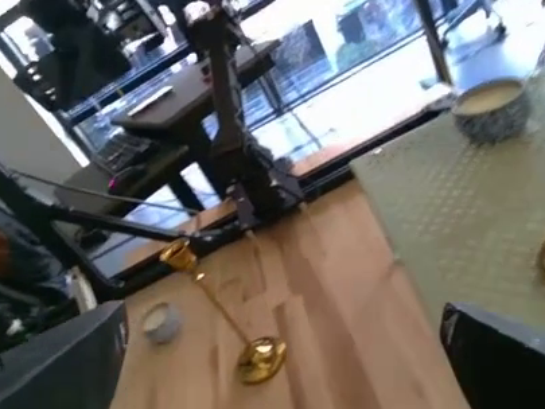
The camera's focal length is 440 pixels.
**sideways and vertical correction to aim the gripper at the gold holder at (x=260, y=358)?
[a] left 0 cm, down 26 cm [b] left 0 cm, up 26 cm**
a

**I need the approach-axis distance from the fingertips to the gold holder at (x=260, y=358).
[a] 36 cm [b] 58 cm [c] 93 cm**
a

